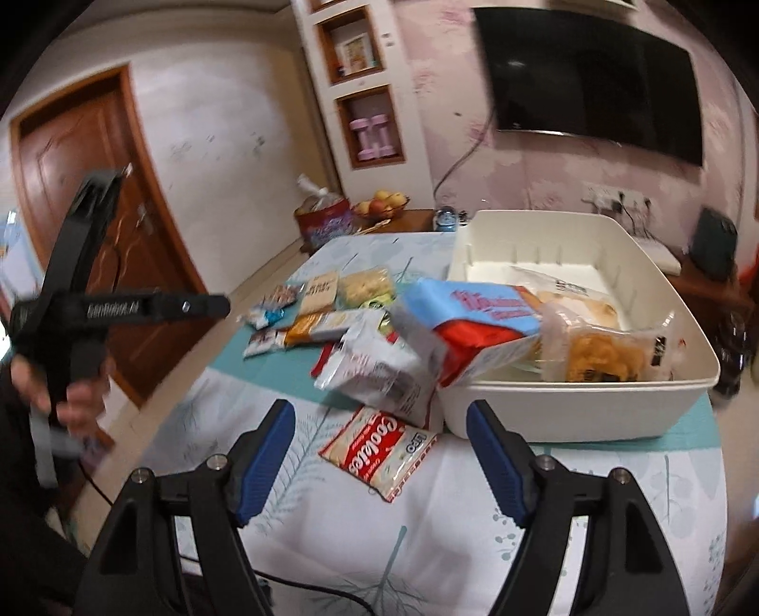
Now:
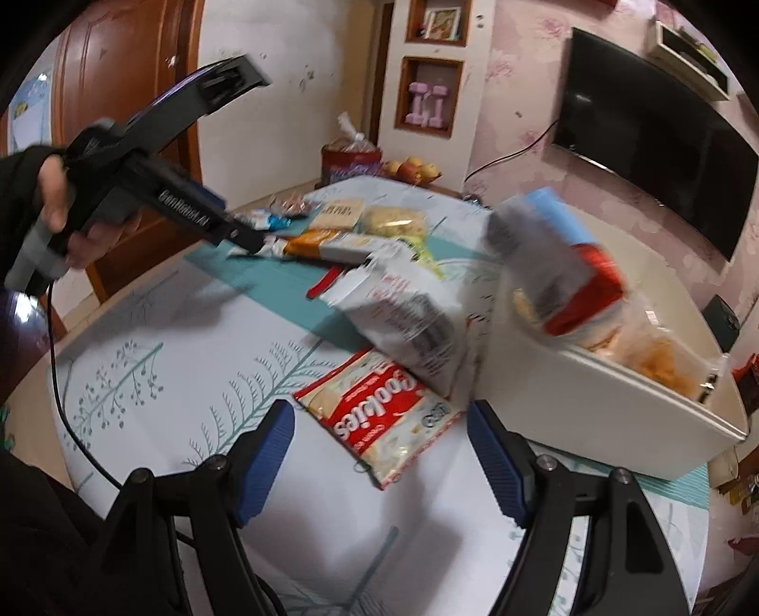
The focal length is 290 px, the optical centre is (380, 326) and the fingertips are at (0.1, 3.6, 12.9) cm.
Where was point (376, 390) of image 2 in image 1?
[371, 436]
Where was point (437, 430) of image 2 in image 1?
[421, 453]
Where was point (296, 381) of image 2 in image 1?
[318, 443]
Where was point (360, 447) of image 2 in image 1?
[367, 477]
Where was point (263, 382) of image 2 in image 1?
[296, 450]
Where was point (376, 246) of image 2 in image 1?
[351, 321]
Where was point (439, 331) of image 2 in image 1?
[402, 383]
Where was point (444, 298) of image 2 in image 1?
[398, 357]
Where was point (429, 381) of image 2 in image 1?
[407, 419]
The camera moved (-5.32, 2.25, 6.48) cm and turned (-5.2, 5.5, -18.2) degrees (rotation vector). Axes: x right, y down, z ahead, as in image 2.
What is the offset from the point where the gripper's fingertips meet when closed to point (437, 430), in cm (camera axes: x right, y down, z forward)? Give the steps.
In image 1: (421, 453)
Lens distortion: small
Without the rotation = (421, 453) rotated by (5.2, -5.5, 18.2) degrees = (356, 425)
Parallax in x = 356 - 437 = -81 px
Pixels from centre = 356 - 380 = -24 px
Depth = (focal length × move right - pixels from centre × move ahead) / parallax = (290 × (-5.32) - (-24) × 6.48) / (-81) = (-1542.8 - (-155.52)) / (-81) = -1387.28 / (-81) = 17.1 cm
Right of the camera ≈ 3.5 cm
Down from the camera ≈ 6.5 cm
Offset = (right, down, depth) - fingertips = (3.5, 6.5, 17.1) - (0.1, 3.6, 12.9) = (3.4, 2.9, 4.2) cm
Would closing now pinch that exact spot? no
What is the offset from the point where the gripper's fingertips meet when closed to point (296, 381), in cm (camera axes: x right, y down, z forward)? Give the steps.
In image 1: (318, 443)
Lens distortion: too large to triangulate
Depth by eye ≈ 18.9 cm
Right of the camera ≈ -5.8 cm
Down from the camera ≈ 3.8 cm
Offset = (right, down, depth) - fingertips = (-5.8, 3.8, 18.9) - (0.1, 3.6, 12.9) = (-5.9, 0.2, 6.0) cm
Would closing now pinch that exact spot? no
